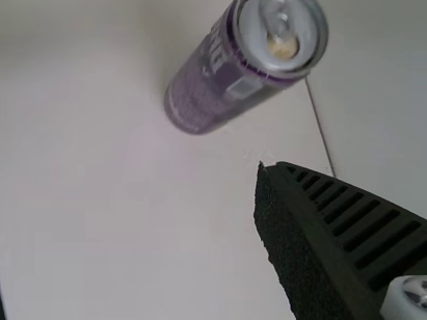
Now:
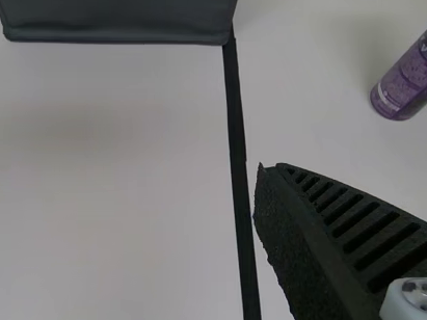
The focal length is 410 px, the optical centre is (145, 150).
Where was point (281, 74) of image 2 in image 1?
[31, 91]
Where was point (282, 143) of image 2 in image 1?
[43, 211]
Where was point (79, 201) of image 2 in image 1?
out of view
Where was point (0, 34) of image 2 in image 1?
out of view
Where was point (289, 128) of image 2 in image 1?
[51, 182]
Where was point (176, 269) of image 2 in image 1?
out of view
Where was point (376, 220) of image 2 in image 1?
on the gripper
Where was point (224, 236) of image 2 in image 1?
out of view
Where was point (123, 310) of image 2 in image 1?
out of view
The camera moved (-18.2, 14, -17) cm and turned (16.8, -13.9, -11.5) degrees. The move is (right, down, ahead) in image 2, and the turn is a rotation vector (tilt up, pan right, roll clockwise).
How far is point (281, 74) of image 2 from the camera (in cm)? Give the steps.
Match in image 1: (31, 91)
Lens distortion: small
With the camera's turn undone = (31, 91) rotated by (-16.8, 13.9, 11.5) degrees = (135, 201)
Parallax in x = 135 − 281 = -146 px
Pixels from centre = 135 − 145 = -10 px
Depth = (focal length × move right − pixels from centre × move ahead) / parallax = (410 × (-18.2) − (-10) × (-17)) / (-146) = (-7462 − 170) / (-146) = -7632 / (-146) = 52.3 cm
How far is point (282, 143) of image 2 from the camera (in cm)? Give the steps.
Match in image 1: (43, 211)
Lens distortion: small
With the camera's turn undone = (43, 211) rotated by (-16.8, 13.9, 11.5) degrees = (117, 325)
Parallax in y = 325 − 143 = 182 px
Pixels from centre = 325 − 150 = 175 px
Depth = (focal length × move down − pixels from centre × move ahead) / parallax = (410 × 14 − 175 × (-17)) / 182 = (5740 − (-2975)) / 182 = 8715 / 182 = 47.9 cm
